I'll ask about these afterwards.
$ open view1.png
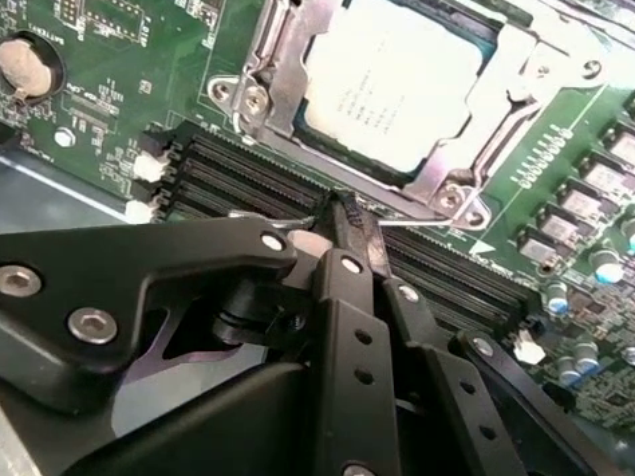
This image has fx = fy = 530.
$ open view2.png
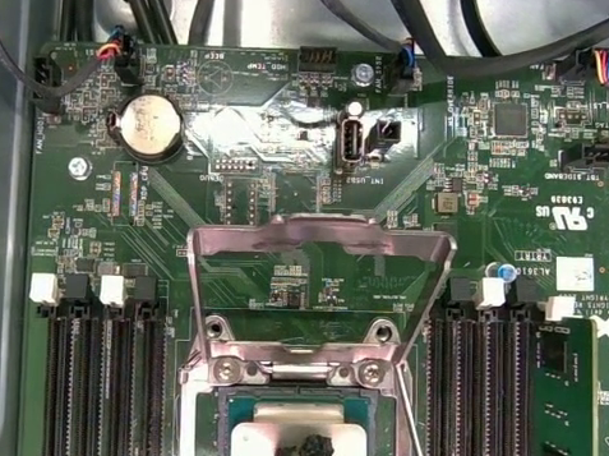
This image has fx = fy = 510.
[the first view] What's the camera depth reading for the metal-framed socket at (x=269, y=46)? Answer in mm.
159mm, roughly.
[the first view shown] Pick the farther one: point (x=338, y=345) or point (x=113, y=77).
Point (x=113, y=77) sits farther back.
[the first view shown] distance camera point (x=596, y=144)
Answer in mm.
It's about 159mm away.
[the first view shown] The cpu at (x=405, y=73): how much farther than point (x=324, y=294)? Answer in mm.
The cpu at (x=405, y=73) is farther by 45mm.
